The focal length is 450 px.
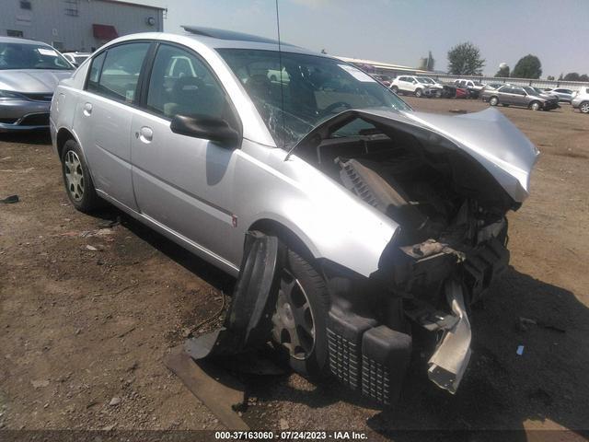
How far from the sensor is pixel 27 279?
333cm

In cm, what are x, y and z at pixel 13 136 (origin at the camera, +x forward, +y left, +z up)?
(804, 497, 149)

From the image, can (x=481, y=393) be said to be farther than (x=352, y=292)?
Yes

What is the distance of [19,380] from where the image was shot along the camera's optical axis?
93.2 inches

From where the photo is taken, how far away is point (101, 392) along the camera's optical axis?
2.33 metres

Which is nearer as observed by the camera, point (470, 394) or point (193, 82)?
point (470, 394)

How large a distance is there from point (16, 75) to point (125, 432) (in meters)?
7.50

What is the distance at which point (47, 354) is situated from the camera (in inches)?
101

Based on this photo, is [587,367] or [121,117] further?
[121,117]

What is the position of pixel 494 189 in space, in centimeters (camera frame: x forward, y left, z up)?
(241, -106, 17)

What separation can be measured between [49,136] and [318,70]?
21.9ft

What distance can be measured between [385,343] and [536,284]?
2.54 metres

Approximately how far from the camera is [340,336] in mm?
2105

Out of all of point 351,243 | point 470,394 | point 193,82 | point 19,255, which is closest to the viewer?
point 351,243

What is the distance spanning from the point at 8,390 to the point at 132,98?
7.11ft

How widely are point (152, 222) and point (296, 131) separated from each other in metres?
1.41

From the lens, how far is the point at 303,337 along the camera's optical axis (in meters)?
2.43

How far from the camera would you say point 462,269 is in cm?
248

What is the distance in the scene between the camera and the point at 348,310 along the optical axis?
2109 millimetres

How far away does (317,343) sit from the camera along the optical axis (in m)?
2.30

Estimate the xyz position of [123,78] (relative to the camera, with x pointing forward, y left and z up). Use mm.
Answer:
(3729, 1400, 1166)

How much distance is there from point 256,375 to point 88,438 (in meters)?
0.87

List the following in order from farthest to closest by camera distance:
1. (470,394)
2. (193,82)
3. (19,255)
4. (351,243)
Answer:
(19,255) > (193,82) > (470,394) > (351,243)
